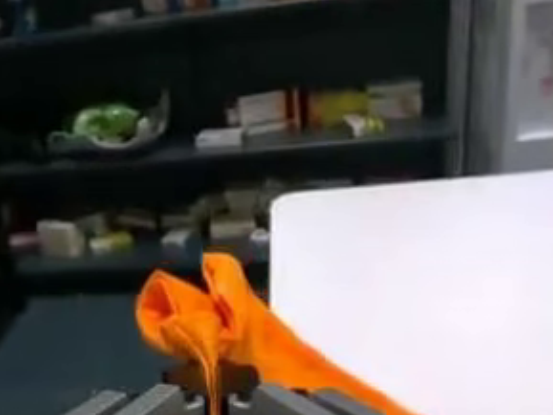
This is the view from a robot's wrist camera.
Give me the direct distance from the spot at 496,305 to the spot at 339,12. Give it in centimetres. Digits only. 154.5
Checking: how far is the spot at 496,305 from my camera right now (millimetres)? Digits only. 474
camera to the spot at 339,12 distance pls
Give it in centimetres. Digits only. 188.4
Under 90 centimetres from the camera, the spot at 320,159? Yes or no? no
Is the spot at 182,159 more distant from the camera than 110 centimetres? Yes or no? yes
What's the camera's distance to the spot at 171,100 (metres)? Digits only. 1.988
